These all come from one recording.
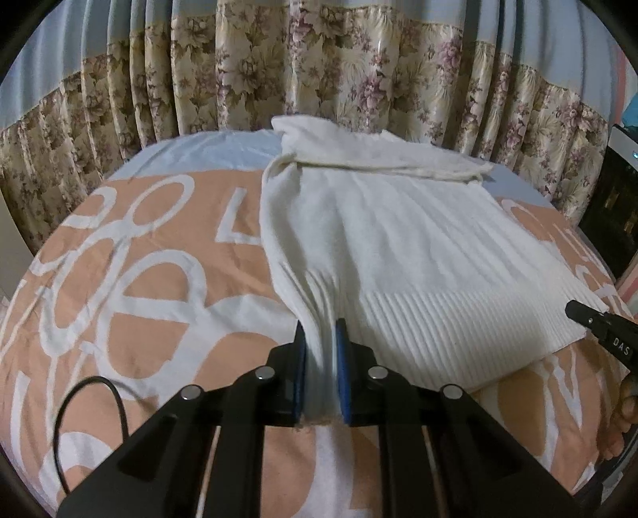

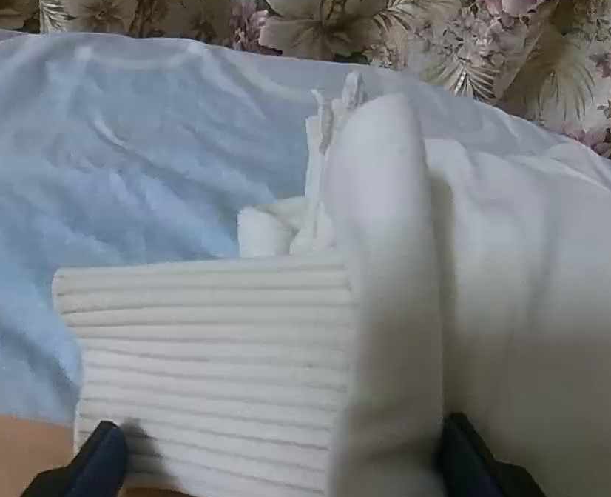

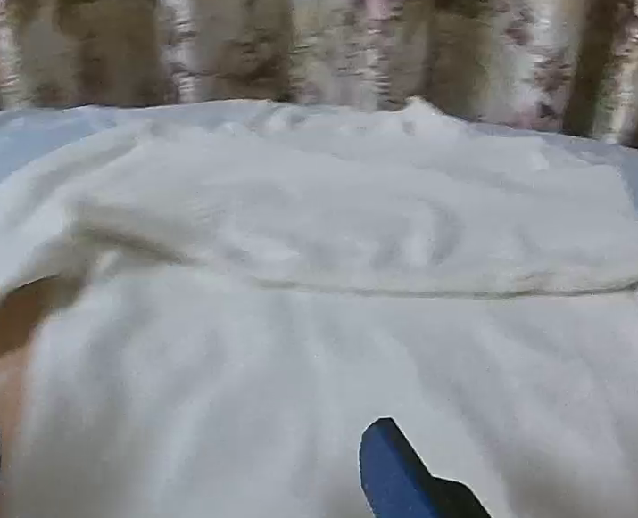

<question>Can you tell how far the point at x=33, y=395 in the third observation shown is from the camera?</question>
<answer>around 214 mm</answer>
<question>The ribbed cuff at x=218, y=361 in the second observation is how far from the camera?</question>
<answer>around 106 mm</answer>
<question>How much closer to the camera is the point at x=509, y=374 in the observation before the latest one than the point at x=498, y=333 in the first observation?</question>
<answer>46 mm</answer>
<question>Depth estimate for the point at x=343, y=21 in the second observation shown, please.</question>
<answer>around 506 mm</answer>
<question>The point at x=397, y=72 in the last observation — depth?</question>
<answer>around 607 mm</answer>
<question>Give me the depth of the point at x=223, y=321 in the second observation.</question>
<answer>around 109 mm</answer>
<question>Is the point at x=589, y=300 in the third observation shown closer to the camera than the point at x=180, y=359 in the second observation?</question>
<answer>no</answer>
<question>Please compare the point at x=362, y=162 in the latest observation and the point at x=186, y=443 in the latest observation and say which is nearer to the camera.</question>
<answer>the point at x=186, y=443 in the latest observation</answer>
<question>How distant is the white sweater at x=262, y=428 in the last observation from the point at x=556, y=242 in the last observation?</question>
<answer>around 236 mm</answer>
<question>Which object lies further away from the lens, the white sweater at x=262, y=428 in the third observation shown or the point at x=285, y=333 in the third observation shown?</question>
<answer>the point at x=285, y=333 in the third observation shown</answer>
